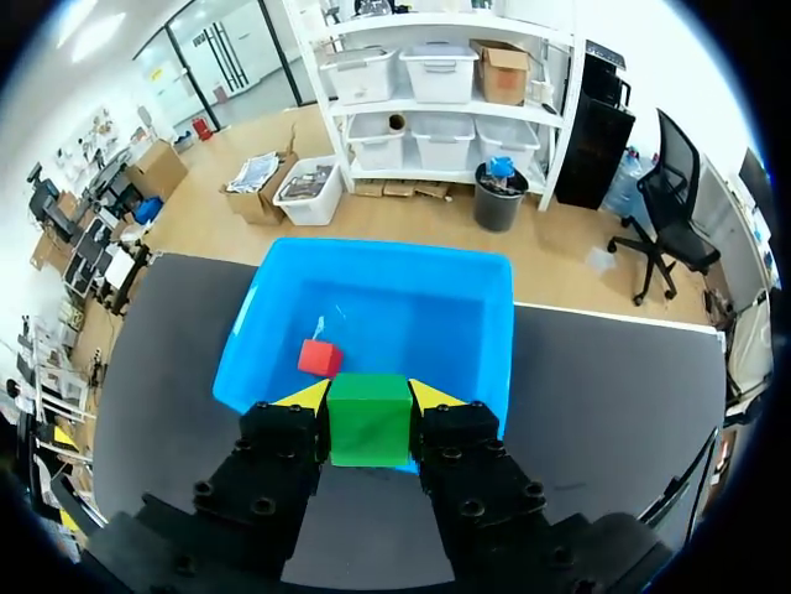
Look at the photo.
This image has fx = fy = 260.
What's the actual width across the red cube at <319, 358> (mm)?
37 mm
What depth does the camera see the blue plastic box at <418, 312> at (mm)?
256 mm
Tell me the distance from the viewpoint to the green cube at <368, 407>. Answer in mm.
92 mm
how far the red cube at <319, 358> from the blue plastic box at <418, 312>
Answer in mm.
104 mm
How far does the red cube at <319, 358> lie from the point of view of this shot (mm)?
220 mm
